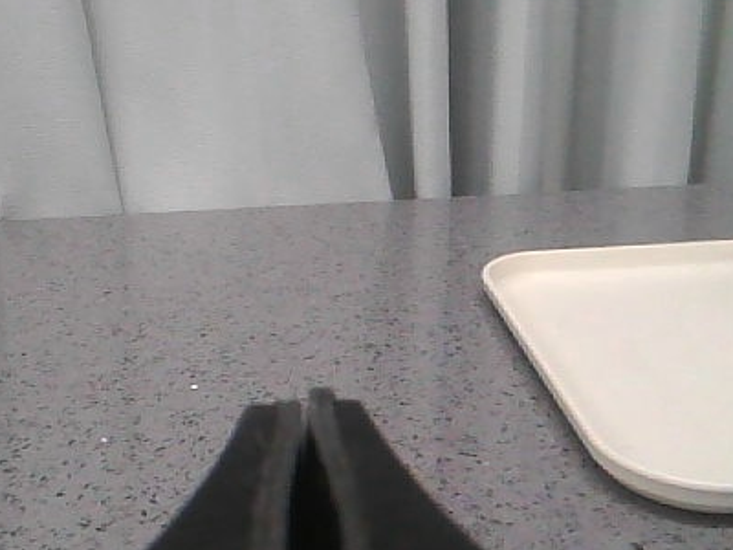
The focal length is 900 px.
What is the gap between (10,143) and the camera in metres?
0.590

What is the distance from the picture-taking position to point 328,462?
101 mm

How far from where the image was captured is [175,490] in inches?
11.80

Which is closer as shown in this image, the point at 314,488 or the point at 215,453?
the point at 314,488

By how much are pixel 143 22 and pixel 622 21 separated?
0.333 m

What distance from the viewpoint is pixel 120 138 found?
2.011 ft

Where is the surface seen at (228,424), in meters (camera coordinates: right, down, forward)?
(-0.053, 0.057, 0.342)

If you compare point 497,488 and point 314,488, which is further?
point 497,488

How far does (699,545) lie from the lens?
274mm

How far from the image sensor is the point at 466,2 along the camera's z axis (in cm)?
63.8

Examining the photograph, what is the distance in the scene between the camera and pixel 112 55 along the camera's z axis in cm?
59.6

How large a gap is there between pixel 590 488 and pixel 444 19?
40.0 centimetres

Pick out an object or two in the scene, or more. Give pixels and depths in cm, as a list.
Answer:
- plate [667, 369]: 37.8 cm

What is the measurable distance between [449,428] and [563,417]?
0.143 ft

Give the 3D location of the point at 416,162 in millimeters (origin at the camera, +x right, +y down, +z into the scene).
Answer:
(36, -81, 650)

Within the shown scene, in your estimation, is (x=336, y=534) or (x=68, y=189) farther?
(x=68, y=189)

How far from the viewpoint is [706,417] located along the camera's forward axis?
0.340 metres

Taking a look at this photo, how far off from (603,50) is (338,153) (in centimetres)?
20.8
